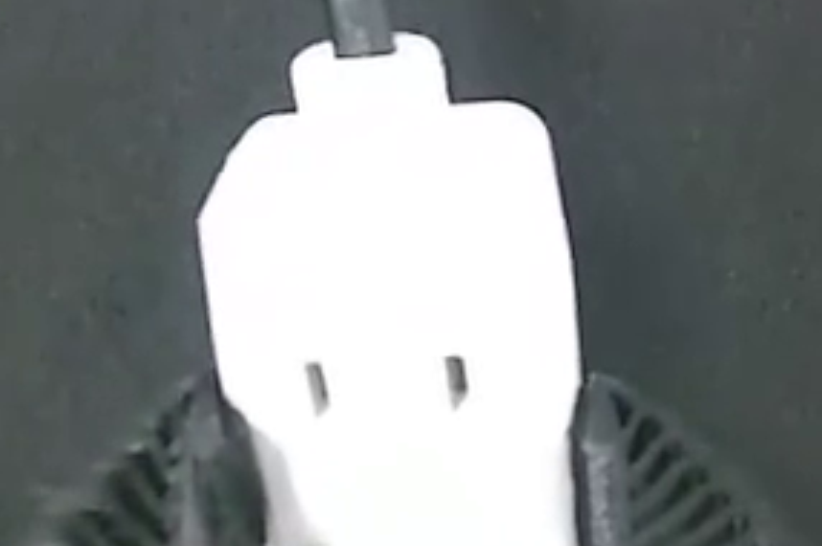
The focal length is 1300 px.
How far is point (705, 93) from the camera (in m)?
0.16
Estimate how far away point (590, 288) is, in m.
0.16
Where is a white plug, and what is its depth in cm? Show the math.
Location: (380, 222)
Edge pixels: (269, 513), (571, 475)
Apparent size = √((571 - 269)² + (513 - 475)²) = 304 px
Actual size ≈ 2.9 cm
Depth = focal length × actual size / apparent size = 1300 × 2.9 / 304 = 12.4 cm
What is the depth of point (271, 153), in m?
0.12
